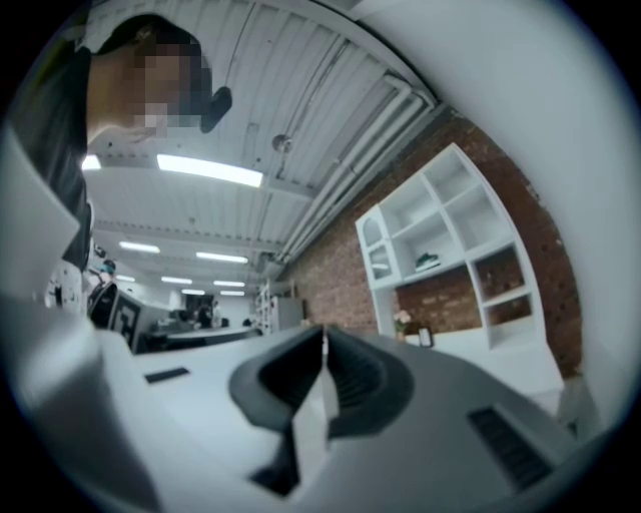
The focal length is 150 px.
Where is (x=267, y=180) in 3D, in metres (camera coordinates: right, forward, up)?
(-0.704, 1.735, 0.894)

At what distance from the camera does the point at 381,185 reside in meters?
1.591

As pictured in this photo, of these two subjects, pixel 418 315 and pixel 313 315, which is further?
pixel 313 315

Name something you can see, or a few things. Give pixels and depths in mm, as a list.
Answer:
- pack (428, 262): 808 mm

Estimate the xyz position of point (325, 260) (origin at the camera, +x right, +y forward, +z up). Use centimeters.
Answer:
(1.9, 250.4, -13.5)

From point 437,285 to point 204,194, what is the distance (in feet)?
10.407

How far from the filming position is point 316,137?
1.529 meters

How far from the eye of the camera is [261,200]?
234.3cm

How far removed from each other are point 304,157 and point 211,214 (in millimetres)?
2039

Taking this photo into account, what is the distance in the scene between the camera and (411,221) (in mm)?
1165

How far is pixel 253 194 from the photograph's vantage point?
219.5 centimetres

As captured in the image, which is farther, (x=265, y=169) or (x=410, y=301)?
(x=265, y=169)

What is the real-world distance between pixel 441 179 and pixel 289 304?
2.925m

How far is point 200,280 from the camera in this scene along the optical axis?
4752mm

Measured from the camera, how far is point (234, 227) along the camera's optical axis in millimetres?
2902

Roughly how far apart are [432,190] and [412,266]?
1.844 feet

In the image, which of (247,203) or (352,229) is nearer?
(352,229)

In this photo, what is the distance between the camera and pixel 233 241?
3204 mm
